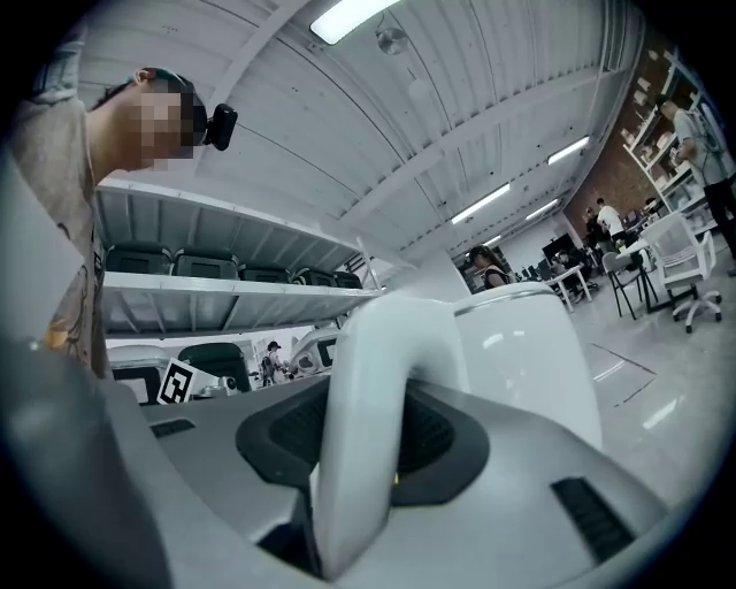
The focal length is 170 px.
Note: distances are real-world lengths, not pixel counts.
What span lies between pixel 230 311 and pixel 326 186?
1.805 m

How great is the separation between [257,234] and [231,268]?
1.096 ft

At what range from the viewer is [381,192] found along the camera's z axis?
6.961 ft

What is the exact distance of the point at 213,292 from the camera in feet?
1.655

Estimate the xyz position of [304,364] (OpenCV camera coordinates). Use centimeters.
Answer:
(-37.5, 42.7, 92.7)

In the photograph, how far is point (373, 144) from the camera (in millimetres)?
1566

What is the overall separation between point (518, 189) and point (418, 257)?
9.988ft

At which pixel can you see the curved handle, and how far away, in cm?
[366, 404], 7.2 cm

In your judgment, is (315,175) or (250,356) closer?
(315,175)

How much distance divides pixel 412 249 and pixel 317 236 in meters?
3.392

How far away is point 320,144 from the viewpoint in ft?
4.543

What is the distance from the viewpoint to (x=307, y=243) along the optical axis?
1.169m

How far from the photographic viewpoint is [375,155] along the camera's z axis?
67.65 inches

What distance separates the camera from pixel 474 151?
186.1 cm

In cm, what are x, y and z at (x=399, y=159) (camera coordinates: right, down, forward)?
(37.8, -162.8, 184.6)

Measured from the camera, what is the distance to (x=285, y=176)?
61.83 inches

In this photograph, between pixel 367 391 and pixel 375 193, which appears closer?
pixel 367 391

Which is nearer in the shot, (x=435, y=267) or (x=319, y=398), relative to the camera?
(x=319, y=398)
